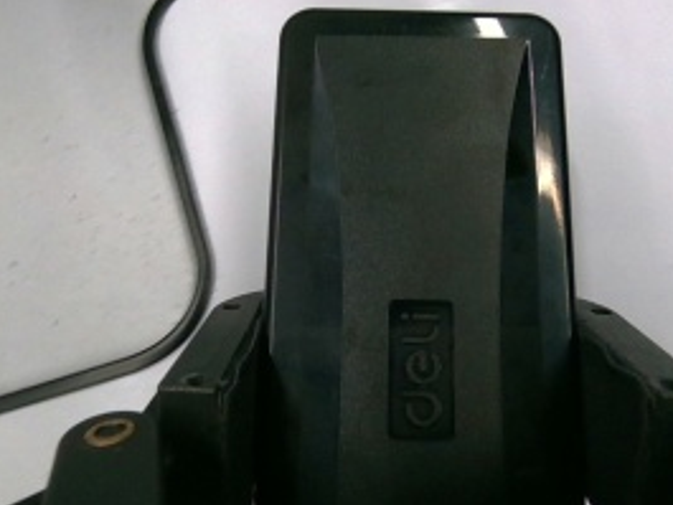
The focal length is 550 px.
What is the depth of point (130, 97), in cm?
12.4
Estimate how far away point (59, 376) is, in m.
0.112
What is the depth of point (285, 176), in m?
0.081
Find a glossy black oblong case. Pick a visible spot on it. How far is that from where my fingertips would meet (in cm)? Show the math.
Where the fingertips would meet: pixel (395, 323), depth ≈ 11.2 cm
Glossy black oblong case: pixel (417, 450), depth ≈ 7.3 cm
Ahead = object depth - fingertip depth = 7.3 - 11.2 = -3.9 cm
Right of the fingertips ≈ 0.0 cm
Down from the fingertips ≈ 1.5 cm
Total distance = √(ahead² + right² + down²) = √((-3.9)² + 0.0² + 1.5²) = 4.2 cm
